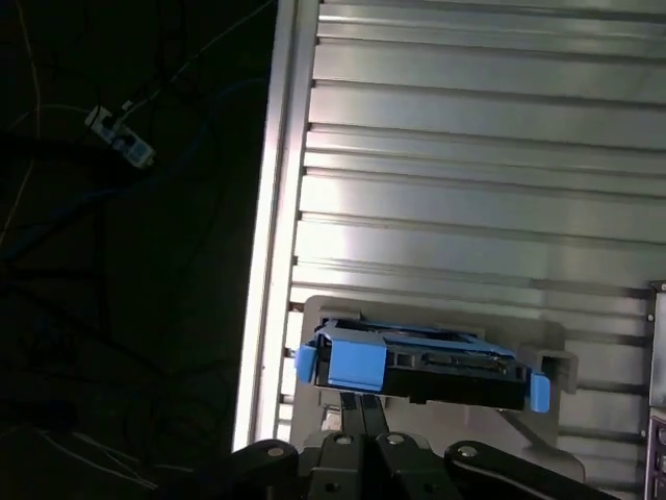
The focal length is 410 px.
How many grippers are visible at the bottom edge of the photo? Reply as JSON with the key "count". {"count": 1}
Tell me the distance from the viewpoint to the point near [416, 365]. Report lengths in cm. Approx. 19.7 centimeters
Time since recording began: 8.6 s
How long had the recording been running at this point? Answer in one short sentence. The recording had been running for 8.6 s.
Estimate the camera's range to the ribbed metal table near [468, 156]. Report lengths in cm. Approx. 35.5 centimeters
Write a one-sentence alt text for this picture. A wrist camera looks down as a gripper reaches a black and blue component on a grooved metal table.
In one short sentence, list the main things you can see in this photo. A ribbed metal surface, a black and blue part on a grey holder, a dark gripper, and some loose cables off to the left.
